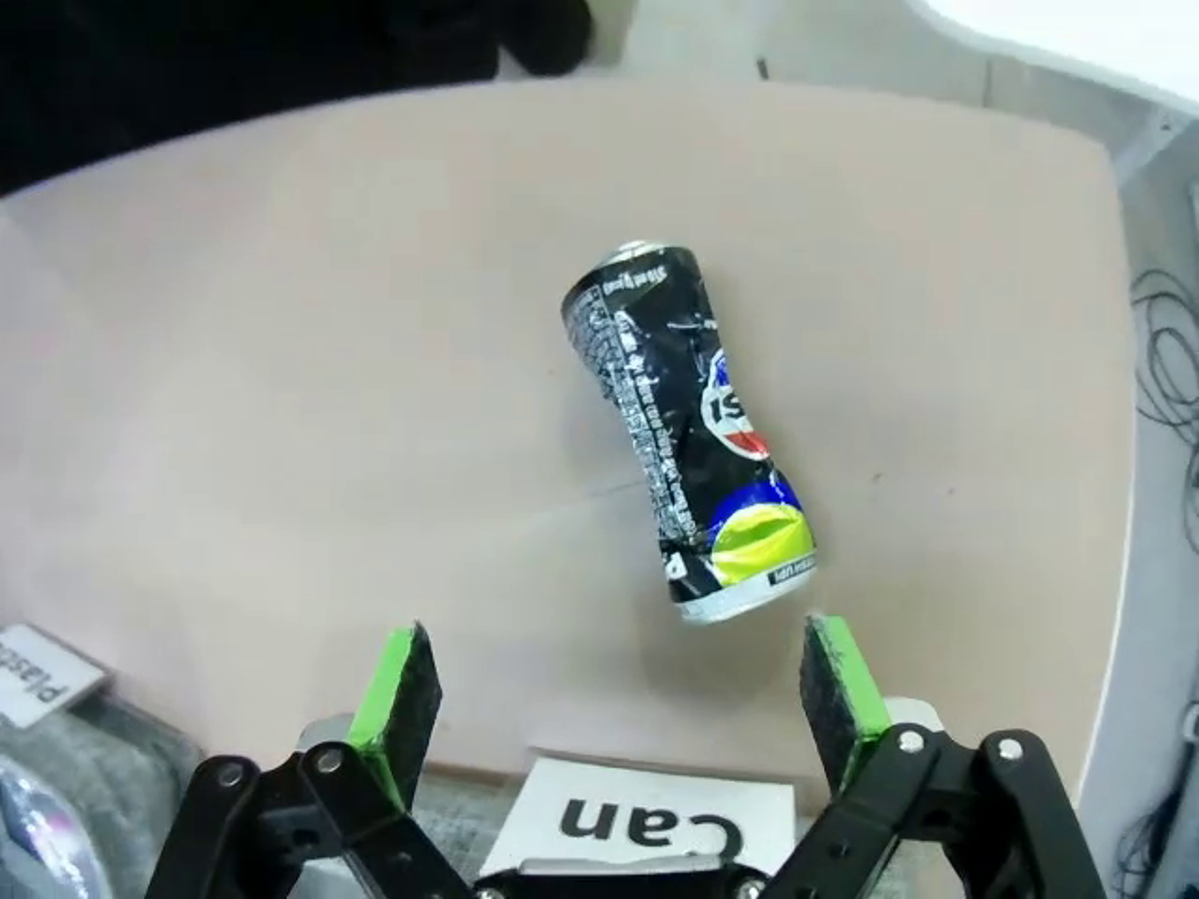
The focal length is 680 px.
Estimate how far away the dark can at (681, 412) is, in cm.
23.3
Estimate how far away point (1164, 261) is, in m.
0.974
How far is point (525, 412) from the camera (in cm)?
28.9
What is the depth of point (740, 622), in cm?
26.6
